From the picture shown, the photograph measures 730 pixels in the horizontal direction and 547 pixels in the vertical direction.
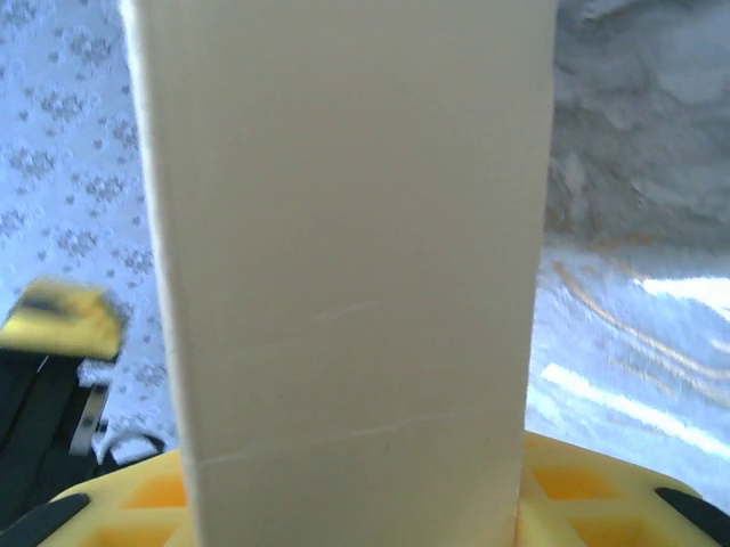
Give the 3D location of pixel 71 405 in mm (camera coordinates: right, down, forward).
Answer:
(-172, 77, 257)

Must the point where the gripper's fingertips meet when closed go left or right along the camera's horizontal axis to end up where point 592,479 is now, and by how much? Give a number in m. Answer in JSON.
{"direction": "right", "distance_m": 0.033}

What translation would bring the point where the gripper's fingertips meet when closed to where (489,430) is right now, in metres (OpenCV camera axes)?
(0.015, -0.015, -0.036)

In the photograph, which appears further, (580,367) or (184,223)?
(580,367)

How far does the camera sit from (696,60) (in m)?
0.076

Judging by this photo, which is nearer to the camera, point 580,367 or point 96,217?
point 580,367

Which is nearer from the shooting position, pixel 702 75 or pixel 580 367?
pixel 702 75

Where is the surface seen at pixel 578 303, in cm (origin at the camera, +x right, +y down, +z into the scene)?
(5.8, 0.8, 12.1)

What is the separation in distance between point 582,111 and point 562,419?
0.334ft

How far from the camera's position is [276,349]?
0.049 metres

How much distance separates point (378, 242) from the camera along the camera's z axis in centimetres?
4.9

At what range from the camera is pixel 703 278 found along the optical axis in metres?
0.091

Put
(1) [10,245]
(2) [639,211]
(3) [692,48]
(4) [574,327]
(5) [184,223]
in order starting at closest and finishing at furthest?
(5) [184,223]
(3) [692,48]
(2) [639,211]
(4) [574,327]
(1) [10,245]

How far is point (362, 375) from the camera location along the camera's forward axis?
0.052 metres

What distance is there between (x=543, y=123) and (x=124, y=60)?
730 mm

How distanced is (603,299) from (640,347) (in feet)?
0.047

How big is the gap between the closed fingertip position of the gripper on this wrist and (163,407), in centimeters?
73.6

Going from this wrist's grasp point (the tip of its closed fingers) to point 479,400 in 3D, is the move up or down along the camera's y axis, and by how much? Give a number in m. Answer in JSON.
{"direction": "up", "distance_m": 0.019}

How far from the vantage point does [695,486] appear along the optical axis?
11.5 centimetres

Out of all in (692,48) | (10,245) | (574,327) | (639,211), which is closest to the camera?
(692,48)

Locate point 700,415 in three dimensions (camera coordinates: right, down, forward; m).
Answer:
(0.080, 0.034, 0.105)

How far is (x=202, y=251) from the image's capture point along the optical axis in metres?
0.046

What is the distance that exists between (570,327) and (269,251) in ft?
0.353

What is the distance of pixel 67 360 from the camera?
0.256 meters

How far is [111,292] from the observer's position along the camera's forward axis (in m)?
0.657

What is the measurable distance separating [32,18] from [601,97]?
73.3cm

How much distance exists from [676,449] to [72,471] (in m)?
0.274
